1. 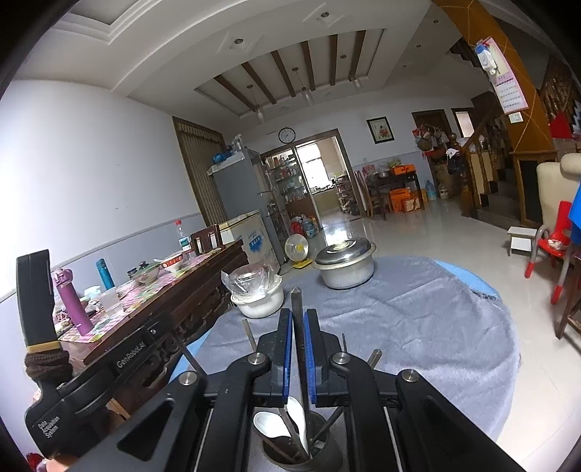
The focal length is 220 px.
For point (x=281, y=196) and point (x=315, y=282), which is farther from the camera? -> Point (x=281, y=196).
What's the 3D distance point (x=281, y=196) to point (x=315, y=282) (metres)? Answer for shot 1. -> 3.88 m.
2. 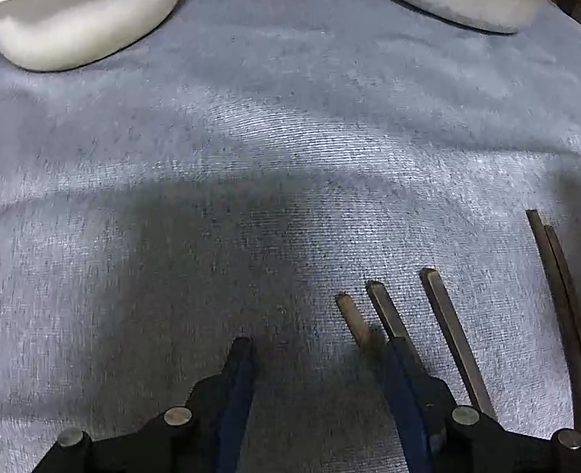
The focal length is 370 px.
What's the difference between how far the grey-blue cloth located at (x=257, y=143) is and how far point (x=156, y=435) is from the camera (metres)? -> 0.10 m.
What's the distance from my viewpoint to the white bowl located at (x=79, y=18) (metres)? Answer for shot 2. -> 0.16 m.
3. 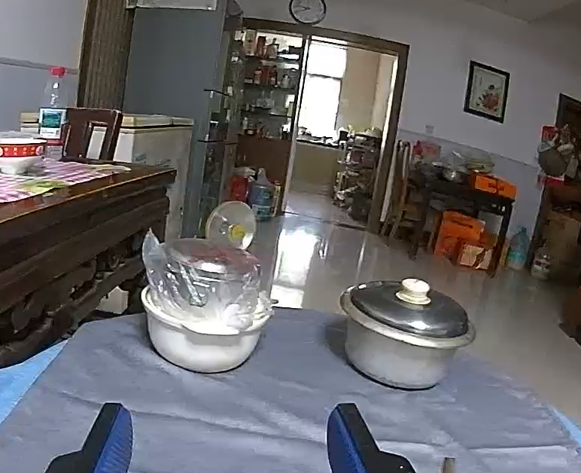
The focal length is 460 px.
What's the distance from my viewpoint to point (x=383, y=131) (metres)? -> 4.82 m.
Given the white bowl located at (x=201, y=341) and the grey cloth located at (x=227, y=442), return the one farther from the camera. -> The white bowl.
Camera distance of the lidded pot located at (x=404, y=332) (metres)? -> 0.62 m.
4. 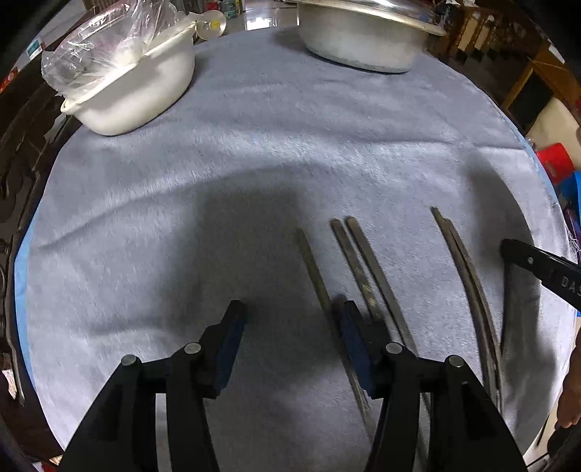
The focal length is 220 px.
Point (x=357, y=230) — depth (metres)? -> 0.16 m.
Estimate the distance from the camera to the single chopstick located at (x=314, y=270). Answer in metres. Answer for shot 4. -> 0.15 m.
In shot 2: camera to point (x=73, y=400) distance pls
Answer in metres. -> 0.11 m.
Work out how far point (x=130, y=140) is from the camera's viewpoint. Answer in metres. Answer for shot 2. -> 0.17 m.
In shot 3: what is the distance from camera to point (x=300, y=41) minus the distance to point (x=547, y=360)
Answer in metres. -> 2.22 m.
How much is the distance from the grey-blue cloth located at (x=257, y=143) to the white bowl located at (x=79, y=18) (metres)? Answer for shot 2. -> 0.14 m.
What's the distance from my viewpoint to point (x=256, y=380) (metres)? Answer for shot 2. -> 0.12 m.
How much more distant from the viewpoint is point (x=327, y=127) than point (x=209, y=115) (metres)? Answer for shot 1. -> 1.23 m.
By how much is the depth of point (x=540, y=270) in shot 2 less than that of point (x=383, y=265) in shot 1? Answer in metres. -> 0.60 m.
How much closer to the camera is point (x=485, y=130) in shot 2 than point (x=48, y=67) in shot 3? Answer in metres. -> 1.82 m.
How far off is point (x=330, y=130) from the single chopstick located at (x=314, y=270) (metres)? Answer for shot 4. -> 0.14 m.
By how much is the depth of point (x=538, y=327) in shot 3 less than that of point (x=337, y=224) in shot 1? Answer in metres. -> 1.85 m.
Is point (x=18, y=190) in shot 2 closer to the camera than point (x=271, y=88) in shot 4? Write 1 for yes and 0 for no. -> 1
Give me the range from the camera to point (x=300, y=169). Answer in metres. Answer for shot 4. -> 0.18 m.
